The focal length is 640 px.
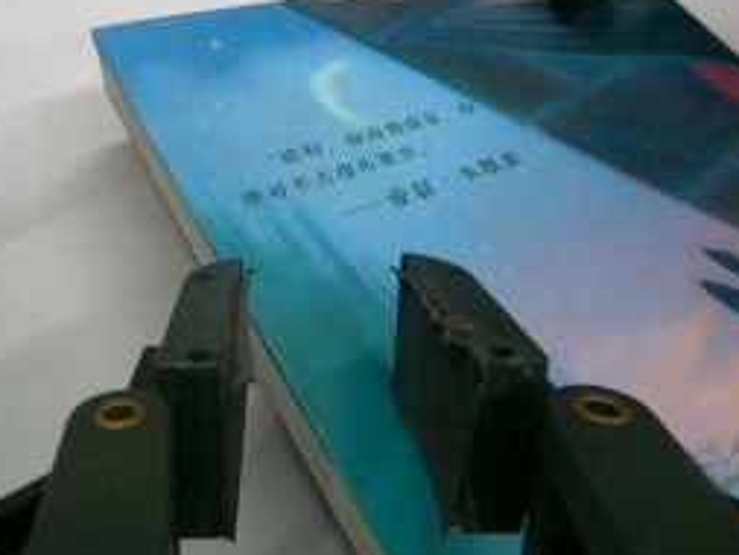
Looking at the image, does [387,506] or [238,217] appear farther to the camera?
[238,217]

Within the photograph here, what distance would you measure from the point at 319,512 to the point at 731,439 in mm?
73

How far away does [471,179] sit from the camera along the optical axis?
0.457ft

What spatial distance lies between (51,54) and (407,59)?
10.5cm

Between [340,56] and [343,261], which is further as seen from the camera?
[340,56]

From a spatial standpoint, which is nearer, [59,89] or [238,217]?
[238,217]

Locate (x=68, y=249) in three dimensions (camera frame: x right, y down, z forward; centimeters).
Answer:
(-7.1, -0.7, 14.1)

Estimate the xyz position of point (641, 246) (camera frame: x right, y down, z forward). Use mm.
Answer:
(56, -7, 142)

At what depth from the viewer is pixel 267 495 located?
4.95 inches

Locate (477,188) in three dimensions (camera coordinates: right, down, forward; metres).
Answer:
(0.022, -0.019, 0.138)

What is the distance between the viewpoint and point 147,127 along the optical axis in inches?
4.61

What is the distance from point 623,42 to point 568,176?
0.073 metres

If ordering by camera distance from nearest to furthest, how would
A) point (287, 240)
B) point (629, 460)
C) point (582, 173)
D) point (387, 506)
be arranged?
point (629, 460) < point (387, 506) < point (287, 240) < point (582, 173)

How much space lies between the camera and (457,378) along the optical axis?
0.252 ft

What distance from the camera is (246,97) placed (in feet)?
0.439

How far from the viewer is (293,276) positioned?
104 millimetres

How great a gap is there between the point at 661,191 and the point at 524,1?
0.076 meters

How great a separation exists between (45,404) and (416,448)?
76mm

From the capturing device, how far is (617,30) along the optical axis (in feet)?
0.664

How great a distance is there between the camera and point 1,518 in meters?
0.057

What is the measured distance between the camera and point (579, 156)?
160 millimetres

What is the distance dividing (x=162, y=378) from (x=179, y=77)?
0.286ft

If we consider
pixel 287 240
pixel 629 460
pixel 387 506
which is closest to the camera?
pixel 629 460
